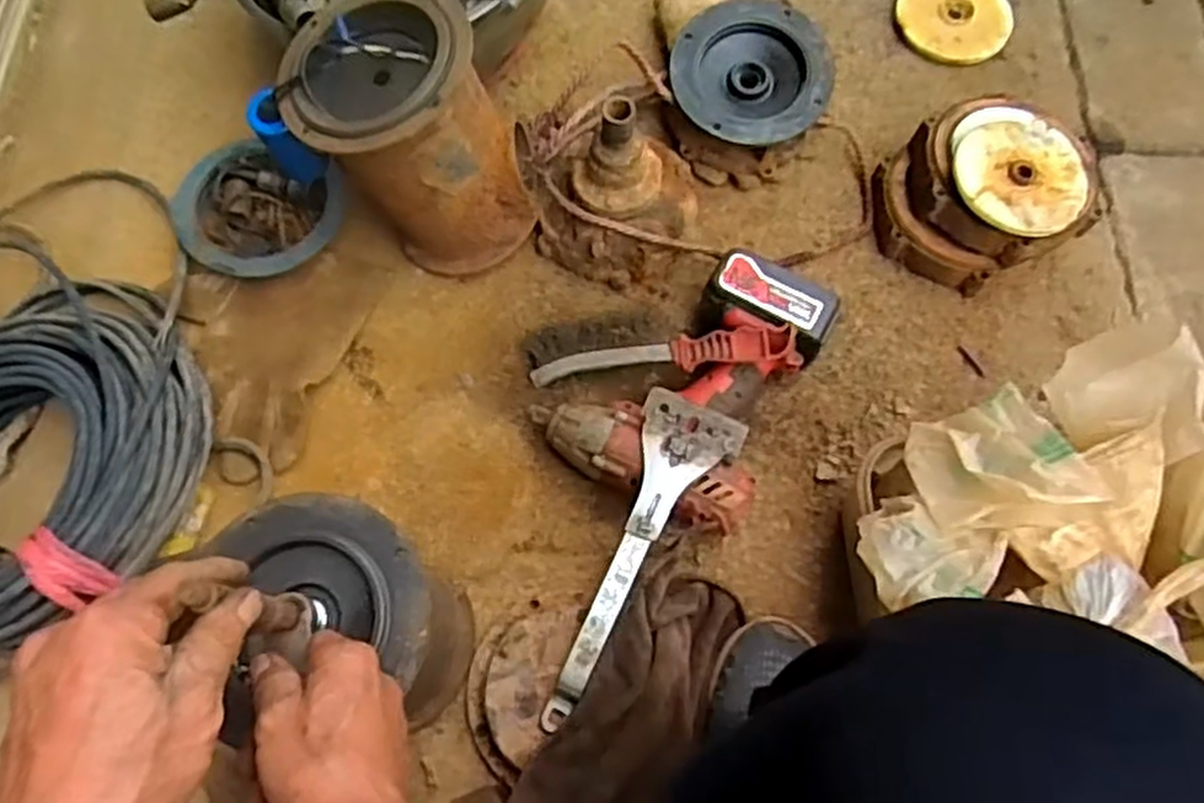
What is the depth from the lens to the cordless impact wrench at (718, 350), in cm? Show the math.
Opposite edges: (734, 250), (620, 488)
Real span parallel to the image plane ≈ 22.9 cm
Span in the image = √((734 - 620)² + (488 - 250)²) = 264 px
Focal length ≈ 850 px
Distance = focal length × real span / span in the image = 850 × 22.9 / 264 = 73.7 cm
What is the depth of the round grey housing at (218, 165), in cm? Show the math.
Opposite edges: (169, 209), (345, 209)
Real span parallel to the image plane ≈ 17.1 cm
Span in the image = 345 - 169 = 176 px
Distance = focal length × real span / span in the image = 850 × 17.1 / 176 = 82.6 cm
